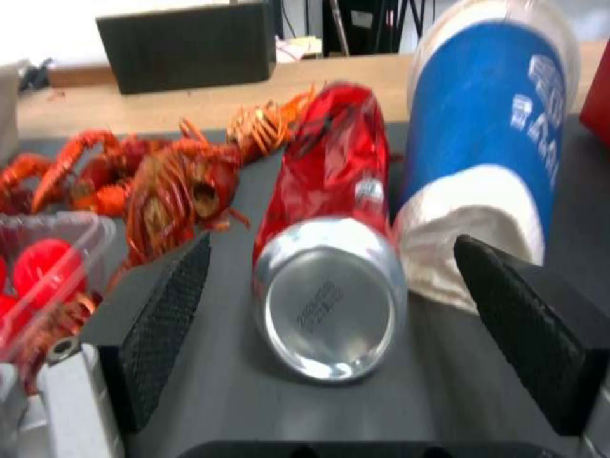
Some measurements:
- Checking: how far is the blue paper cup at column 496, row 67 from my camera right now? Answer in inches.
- Looks like 5.7 inches.
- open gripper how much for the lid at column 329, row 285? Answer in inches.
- Just about 2.1 inches.
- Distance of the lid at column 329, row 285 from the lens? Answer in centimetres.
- The lid at column 329, row 285 sits about 10.9 centimetres away.
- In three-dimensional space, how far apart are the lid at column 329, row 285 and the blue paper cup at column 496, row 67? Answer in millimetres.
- Just about 115 millimetres.
